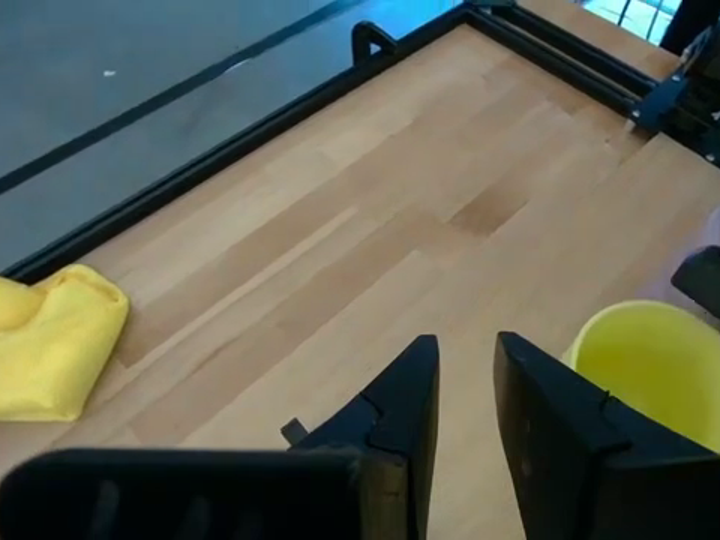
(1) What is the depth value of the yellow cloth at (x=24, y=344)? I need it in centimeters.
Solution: roughly 46.1 cm
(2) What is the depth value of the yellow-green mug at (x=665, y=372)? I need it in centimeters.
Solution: roughly 24.4 cm
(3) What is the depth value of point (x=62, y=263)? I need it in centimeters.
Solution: roughly 53.9 cm
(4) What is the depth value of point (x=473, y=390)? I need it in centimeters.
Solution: roughly 30.2 cm
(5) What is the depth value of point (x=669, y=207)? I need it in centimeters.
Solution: roughly 37.0 cm
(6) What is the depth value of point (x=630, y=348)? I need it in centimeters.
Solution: roughly 24.7 cm
